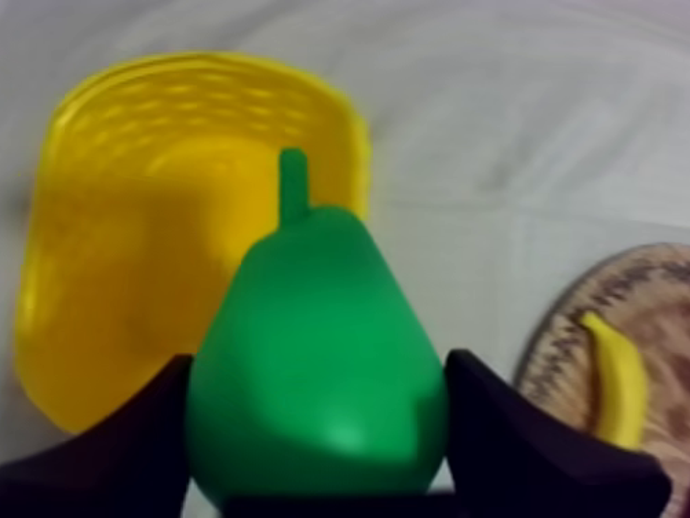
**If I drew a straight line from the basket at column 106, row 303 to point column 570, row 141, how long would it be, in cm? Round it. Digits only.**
39

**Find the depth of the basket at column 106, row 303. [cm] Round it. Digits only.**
35

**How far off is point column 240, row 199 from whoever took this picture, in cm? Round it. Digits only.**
39

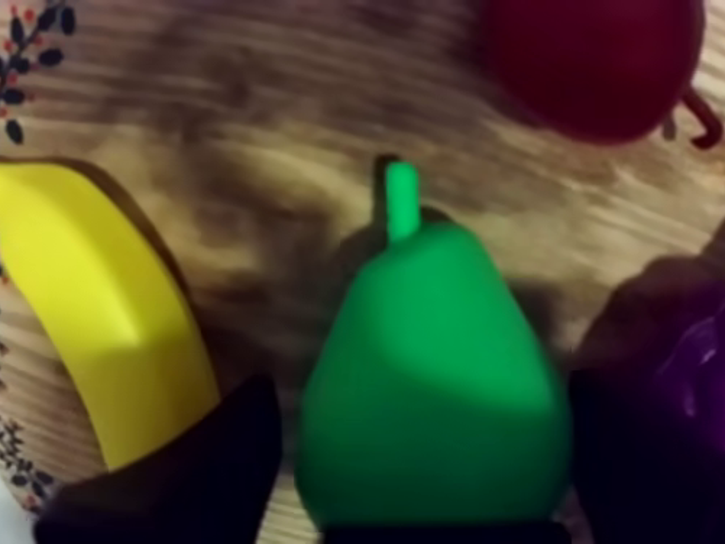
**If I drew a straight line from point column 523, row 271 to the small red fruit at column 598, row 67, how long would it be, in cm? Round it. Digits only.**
7

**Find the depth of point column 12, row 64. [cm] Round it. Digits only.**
13

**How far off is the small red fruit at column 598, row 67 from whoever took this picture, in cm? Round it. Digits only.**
10

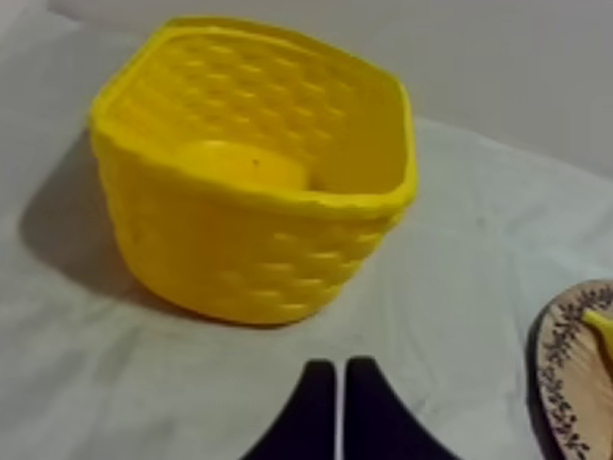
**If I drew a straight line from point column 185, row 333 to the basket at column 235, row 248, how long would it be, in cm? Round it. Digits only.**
7

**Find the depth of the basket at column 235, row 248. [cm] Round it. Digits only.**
32

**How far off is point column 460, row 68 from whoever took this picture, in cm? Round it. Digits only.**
66

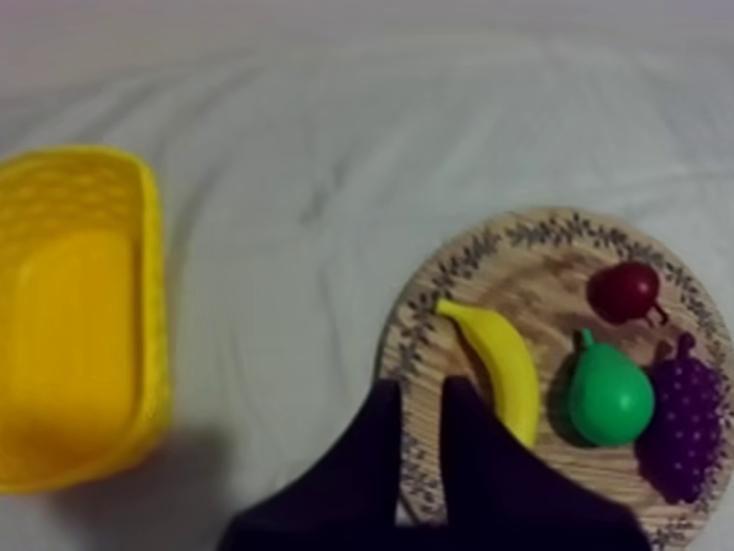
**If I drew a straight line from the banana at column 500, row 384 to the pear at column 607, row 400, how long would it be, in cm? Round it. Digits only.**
8

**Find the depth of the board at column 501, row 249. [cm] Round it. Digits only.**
46

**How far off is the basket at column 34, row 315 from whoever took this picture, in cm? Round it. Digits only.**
42

